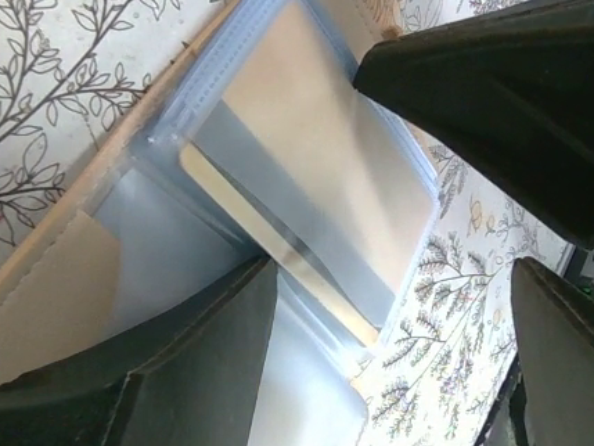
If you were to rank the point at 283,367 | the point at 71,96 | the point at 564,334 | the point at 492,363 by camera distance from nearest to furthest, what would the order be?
1. the point at 564,334
2. the point at 71,96
3. the point at 283,367
4. the point at 492,363

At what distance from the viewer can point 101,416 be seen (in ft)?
0.222

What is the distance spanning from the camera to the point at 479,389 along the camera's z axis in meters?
0.293

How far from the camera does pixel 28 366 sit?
0.120m

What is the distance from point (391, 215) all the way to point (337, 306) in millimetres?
38

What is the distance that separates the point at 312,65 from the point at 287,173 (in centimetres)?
3.1

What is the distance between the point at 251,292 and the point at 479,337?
0.190 m

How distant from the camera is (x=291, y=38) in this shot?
0.506 ft

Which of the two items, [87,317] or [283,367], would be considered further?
[283,367]

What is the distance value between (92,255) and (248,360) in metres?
0.037

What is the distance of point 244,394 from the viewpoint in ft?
0.404

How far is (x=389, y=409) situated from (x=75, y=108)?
6.29 inches

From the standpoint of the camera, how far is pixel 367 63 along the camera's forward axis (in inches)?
6.24

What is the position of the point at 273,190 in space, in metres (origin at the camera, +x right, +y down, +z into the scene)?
(-0.005, -0.008, 0.155)

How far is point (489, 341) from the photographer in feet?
0.971

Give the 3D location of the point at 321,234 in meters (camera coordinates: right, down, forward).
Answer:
(0.008, 0.003, 0.172)

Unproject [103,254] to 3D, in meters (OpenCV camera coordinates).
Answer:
(-0.038, 0.006, 0.128)

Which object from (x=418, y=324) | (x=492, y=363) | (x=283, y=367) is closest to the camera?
(x=283, y=367)

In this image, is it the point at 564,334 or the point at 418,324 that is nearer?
the point at 564,334

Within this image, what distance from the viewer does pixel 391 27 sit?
0.195 meters

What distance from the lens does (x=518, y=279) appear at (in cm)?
13.2

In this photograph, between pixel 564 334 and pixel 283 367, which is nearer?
pixel 564 334
